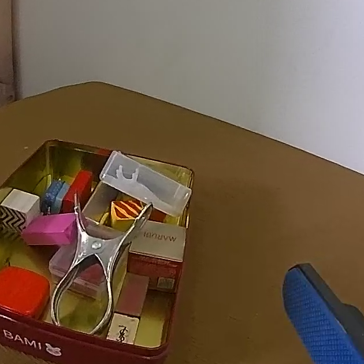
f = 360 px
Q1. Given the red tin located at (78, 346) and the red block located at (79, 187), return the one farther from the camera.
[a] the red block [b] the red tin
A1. a

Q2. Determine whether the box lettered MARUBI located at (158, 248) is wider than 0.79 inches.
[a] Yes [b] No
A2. a

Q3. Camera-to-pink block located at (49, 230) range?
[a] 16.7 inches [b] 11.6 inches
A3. b

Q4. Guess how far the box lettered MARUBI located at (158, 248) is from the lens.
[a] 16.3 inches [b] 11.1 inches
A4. b

